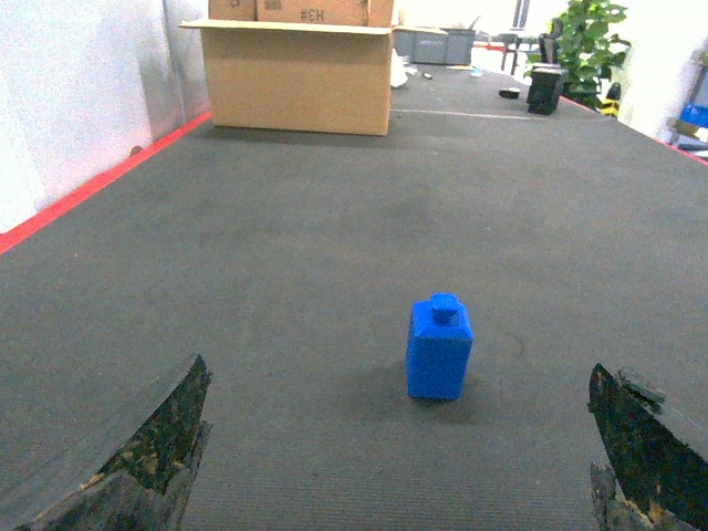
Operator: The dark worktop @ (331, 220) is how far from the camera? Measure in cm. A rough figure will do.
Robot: The distance between the lens and the dark worktop @ (331, 220) is 70 centimeters.
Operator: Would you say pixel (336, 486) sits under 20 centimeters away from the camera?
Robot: No
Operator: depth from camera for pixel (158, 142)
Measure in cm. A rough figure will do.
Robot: The z-distance from the camera to pixel (158, 142) is 105 centimeters.
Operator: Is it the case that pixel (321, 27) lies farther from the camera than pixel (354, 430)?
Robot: Yes
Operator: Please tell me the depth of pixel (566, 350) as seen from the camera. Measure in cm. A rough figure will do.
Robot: From the viewpoint of this photo, pixel (566, 350) is 45 centimeters away.
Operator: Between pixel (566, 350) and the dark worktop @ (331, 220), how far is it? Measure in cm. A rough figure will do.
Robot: The estimated distance from pixel (566, 350) to the dark worktop @ (331, 220) is 39 centimeters.
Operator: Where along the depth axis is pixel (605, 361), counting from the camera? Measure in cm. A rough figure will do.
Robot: The camera is separated from pixel (605, 361) by 43 centimeters.
